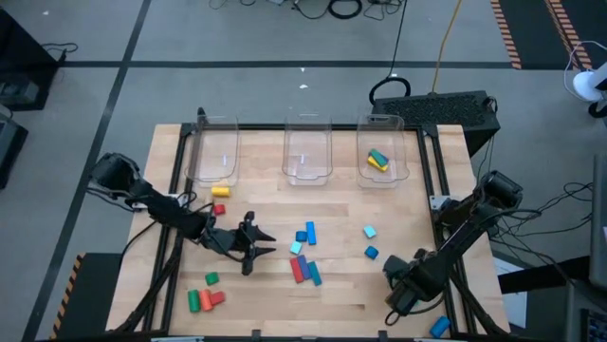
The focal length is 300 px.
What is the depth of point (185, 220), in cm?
79.0
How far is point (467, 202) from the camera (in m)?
0.788
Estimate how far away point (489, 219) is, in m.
0.620
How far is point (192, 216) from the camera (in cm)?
80.1
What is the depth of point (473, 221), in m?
0.634
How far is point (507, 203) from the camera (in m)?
0.655
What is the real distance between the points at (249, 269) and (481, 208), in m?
0.582
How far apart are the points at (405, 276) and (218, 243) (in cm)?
45.9
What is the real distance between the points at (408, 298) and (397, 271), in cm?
12.0
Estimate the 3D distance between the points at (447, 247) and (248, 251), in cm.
52.2
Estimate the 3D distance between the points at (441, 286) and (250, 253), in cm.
49.1
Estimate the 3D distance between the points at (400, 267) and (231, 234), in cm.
47.5
